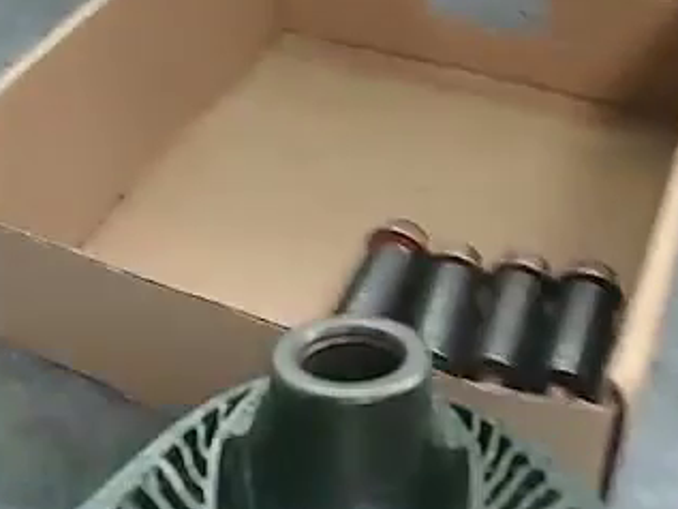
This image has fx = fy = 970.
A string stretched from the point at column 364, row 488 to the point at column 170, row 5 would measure 258 mm.
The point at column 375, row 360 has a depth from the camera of 119 mm.
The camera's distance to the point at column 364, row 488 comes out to 110 mm.
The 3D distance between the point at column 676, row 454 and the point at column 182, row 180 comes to 190 mm.
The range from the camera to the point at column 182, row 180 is 350 mm.
